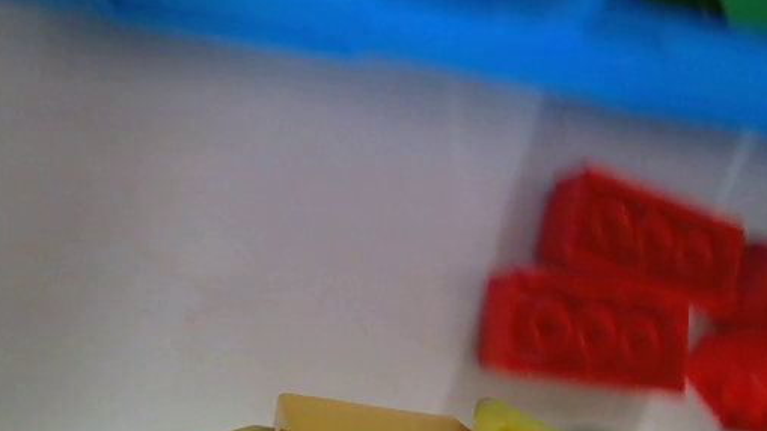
Is the red lego located at (586, 329) wider than 51 millimetres in width? Write 1 for yes and 0 for no. Answer: 0
right or left: to end up in the horizontal centre of the frame, which way does the red lego located at (586, 329) move? Answer: Left
